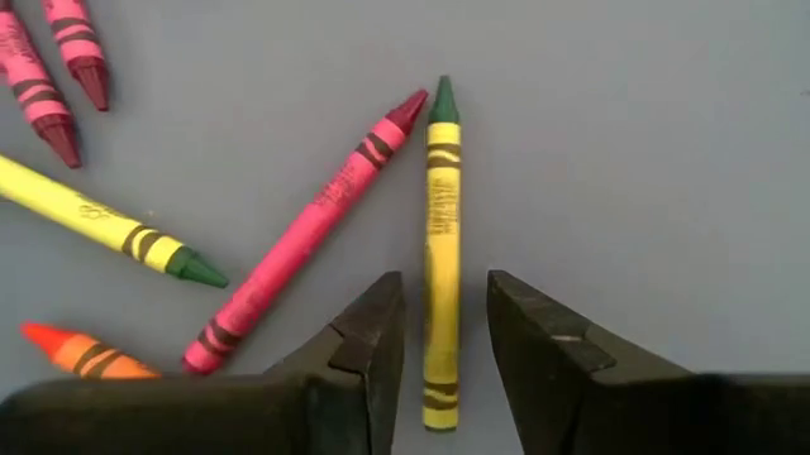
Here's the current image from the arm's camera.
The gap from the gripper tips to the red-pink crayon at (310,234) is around 1.5 in.
